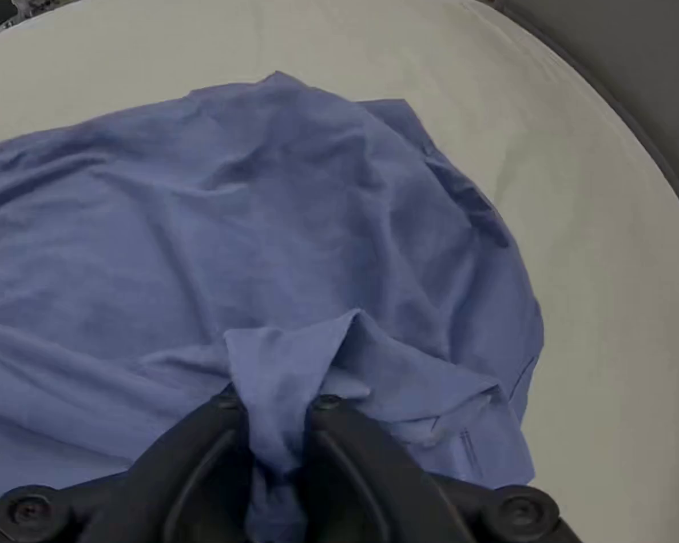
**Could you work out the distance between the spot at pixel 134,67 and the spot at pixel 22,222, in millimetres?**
about 238 millimetres

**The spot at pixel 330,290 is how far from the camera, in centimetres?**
about 15.0 centimetres

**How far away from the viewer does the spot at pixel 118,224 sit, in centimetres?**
about 16.0 centimetres

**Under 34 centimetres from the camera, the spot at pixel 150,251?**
yes

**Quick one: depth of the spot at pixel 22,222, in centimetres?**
about 14.9 centimetres

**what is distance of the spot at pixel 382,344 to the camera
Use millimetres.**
about 110 millimetres

